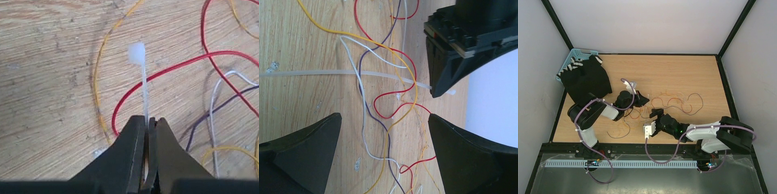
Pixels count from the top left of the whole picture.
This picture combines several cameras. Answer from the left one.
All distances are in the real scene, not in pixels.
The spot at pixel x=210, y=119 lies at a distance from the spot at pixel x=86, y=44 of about 111 millimeters.
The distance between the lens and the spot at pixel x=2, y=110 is 169 millimeters.
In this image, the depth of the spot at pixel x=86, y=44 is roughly 207 millimeters.
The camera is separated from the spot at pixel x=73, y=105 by 194 millimeters.
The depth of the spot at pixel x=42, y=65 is 187 millimeters.
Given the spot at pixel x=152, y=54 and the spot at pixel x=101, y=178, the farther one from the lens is the spot at pixel x=152, y=54.
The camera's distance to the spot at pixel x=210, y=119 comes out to 263 millimeters.
